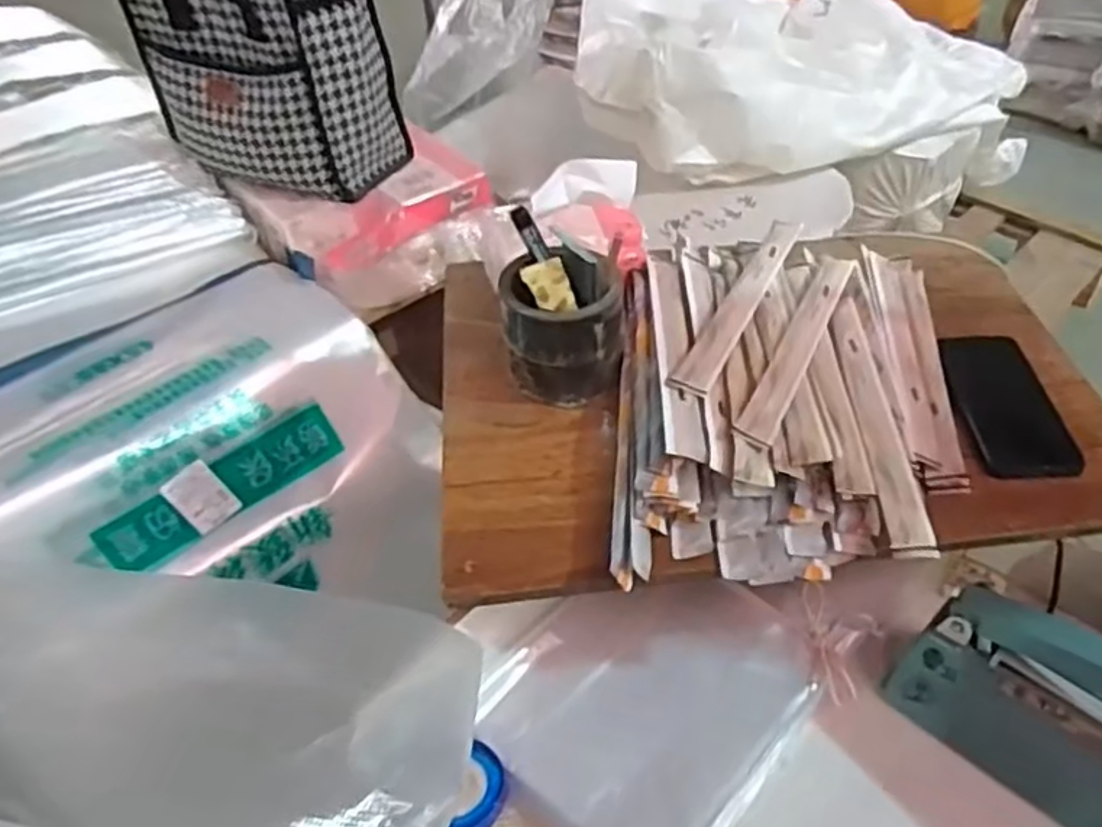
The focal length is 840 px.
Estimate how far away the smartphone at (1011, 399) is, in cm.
69.6
